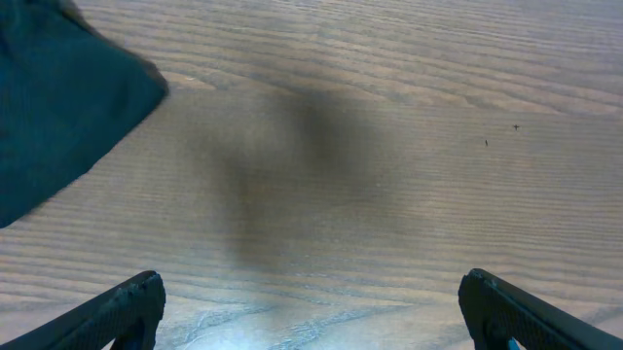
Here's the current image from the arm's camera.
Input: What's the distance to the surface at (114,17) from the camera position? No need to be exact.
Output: ~12 in
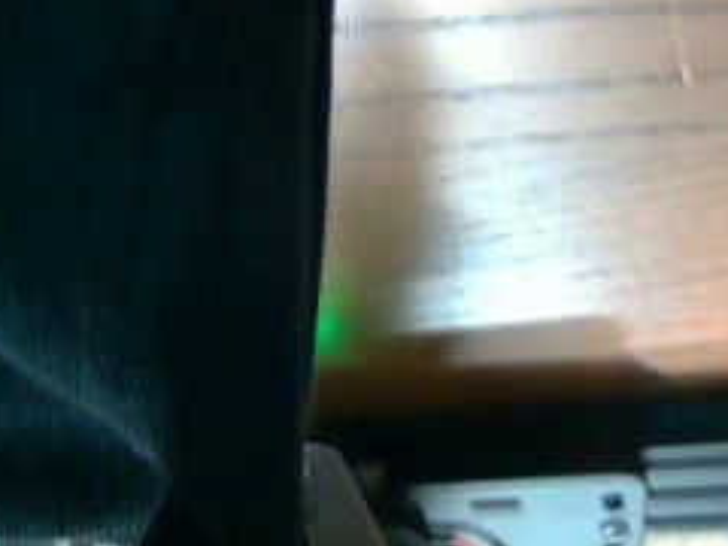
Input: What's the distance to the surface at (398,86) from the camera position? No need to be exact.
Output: ~9 in
